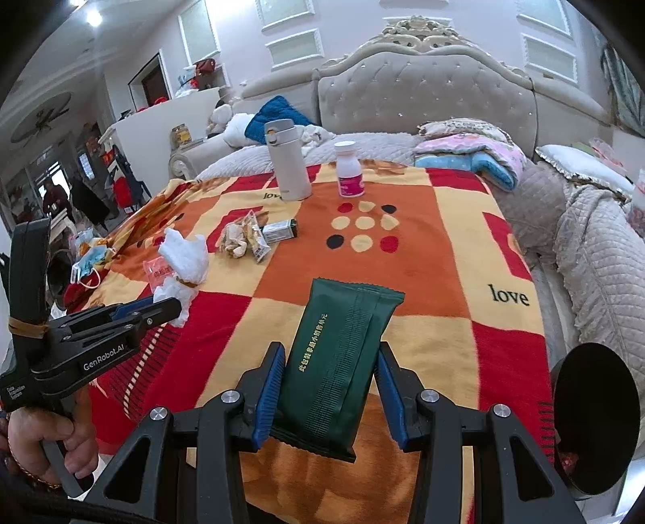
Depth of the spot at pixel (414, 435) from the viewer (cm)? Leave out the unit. 6.2
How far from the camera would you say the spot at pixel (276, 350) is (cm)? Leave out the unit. 10.9
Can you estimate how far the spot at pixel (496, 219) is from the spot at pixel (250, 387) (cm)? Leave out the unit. 44.2
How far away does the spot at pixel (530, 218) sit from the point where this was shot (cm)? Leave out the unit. 78.9
